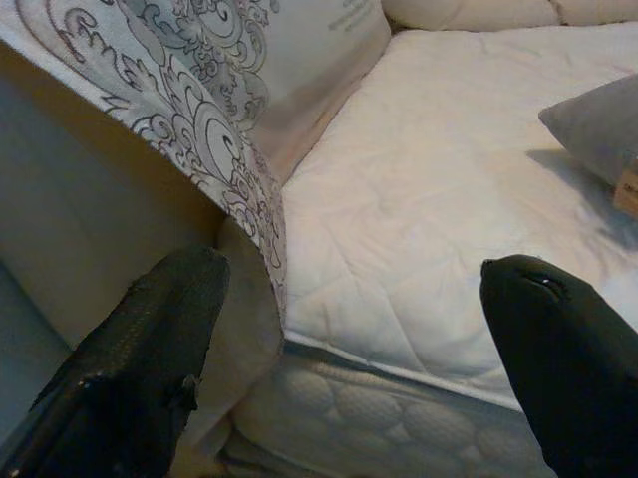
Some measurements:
Which is the closer of the two, the point at [467, 146] or the point at [180, 134]? Reply in plain English.
The point at [180, 134] is closer to the camera.
Estimate the camera's range to the point at [389, 243]. [centimeters] Reply in plain English.
43.9 cm.
So how far is the point at [307, 378] from the point at [557, 127], in centimeters? Reply in plain English.
It comes to 41.8 cm.
What is the depth value of the point at [307, 378], in centimeters? Reply in plain English.
Depth: 42.7 cm.
From the camera's viewpoint, is the point at [557, 127] closer in than the point at [568, 257]?
No
